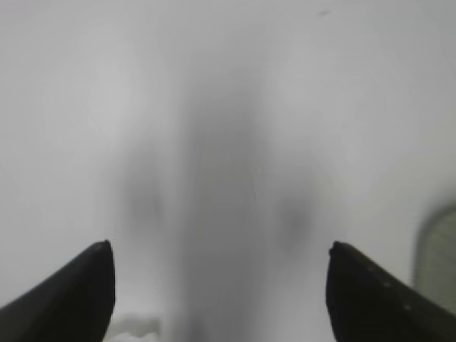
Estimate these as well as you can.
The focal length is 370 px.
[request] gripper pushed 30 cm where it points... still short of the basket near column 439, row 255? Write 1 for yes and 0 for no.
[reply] 0
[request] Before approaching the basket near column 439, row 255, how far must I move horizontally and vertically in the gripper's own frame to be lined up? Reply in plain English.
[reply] The sideways and vertical offset from the gripper's axis to the basket near column 439, row 255 is 6 in right and 3 in down.
